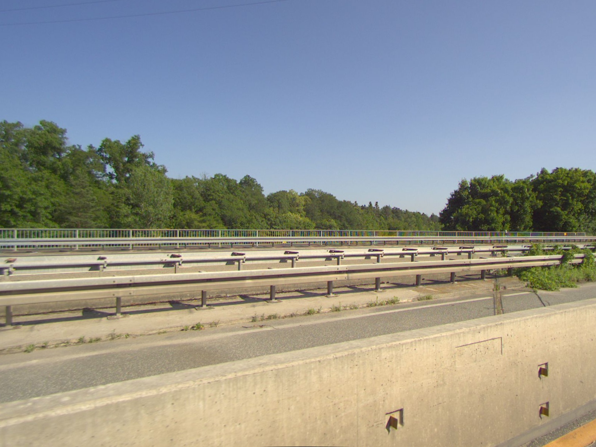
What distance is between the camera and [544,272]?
1049 cm

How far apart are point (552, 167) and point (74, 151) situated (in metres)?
69.6

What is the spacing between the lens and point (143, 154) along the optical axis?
71772mm

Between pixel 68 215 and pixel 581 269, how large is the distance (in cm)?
5116

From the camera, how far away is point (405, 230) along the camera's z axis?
2999cm

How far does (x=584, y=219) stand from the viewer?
4900 cm

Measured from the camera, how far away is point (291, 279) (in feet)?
22.6

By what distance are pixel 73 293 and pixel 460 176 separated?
48.1 meters

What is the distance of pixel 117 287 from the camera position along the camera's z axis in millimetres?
5525

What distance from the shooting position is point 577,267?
1206 centimetres

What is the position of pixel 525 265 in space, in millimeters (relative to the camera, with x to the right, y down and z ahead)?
(7066, 1259, 11191)

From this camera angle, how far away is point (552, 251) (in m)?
12.1

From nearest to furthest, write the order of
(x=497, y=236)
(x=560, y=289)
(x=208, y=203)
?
(x=560, y=289) → (x=497, y=236) → (x=208, y=203)

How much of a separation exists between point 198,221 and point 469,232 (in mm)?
44779

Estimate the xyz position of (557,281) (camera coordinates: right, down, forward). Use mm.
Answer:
(7550, 1612, 10430)

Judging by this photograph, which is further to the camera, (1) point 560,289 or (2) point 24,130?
(2) point 24,130

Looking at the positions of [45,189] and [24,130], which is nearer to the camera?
[45,189]

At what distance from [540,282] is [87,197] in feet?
165

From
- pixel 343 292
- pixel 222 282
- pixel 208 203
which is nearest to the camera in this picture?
pixel 222 282

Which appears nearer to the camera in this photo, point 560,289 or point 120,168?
point 560,289

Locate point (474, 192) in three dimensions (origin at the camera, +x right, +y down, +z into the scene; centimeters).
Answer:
(2305, -395, 4739)

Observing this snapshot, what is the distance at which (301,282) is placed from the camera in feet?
26.8

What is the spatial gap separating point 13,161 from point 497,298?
165 ft
